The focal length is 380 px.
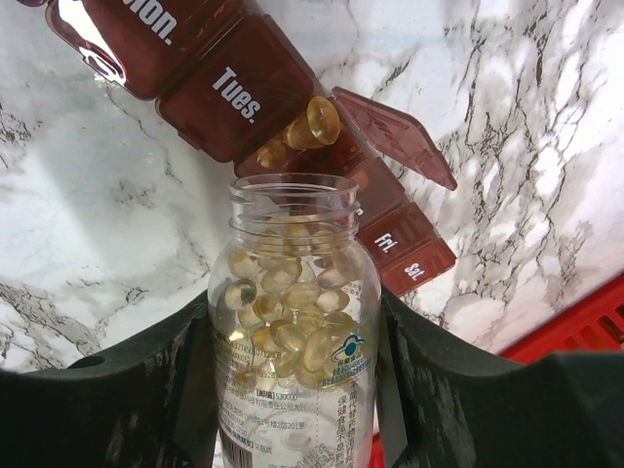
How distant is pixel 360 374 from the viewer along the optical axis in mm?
103

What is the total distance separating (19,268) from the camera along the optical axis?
159 mm

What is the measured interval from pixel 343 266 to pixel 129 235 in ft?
0.34

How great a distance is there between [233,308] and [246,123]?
0.173ft

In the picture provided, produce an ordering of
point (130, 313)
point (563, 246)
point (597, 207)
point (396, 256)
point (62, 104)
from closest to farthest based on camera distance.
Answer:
1. point (62, 104)
2. point (396, 256)
3. point (130, 313)
4. point (597, 207)
5. point (563, 246)

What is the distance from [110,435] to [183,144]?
0.10 m

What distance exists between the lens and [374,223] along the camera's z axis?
0.15m

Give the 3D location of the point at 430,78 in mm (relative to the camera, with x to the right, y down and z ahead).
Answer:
(42, -57, 139)

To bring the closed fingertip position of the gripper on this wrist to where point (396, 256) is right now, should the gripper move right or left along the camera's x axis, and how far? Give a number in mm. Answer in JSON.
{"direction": "right", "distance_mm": 42}

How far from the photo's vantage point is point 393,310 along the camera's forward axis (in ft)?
0.35

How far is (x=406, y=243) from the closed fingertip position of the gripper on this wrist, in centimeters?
5.0

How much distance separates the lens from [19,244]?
0.495 ft

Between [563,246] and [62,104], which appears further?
[563,246]

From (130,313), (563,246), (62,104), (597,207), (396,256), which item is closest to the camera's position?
(62,104)

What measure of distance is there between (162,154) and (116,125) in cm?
1.7

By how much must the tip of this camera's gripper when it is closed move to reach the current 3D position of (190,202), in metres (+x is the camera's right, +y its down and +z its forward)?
(-0.044, -0.033, 0.005)

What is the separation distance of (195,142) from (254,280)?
46 millimetres

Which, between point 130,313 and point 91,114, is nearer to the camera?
point 91,114

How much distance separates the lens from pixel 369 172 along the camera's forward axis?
133mm

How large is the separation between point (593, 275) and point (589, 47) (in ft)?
0.63

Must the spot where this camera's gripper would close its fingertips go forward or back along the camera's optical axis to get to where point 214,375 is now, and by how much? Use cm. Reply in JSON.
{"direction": "back", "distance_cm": 3.6}

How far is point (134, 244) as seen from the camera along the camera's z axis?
0.536 ft

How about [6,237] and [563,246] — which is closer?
[6,237]

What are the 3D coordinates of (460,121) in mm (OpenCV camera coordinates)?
(59, -47, 155)

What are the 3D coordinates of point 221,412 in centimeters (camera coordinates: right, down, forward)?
(-2.6, 5.0, 10.7)

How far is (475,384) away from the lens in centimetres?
4.9

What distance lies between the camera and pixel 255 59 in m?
0.10
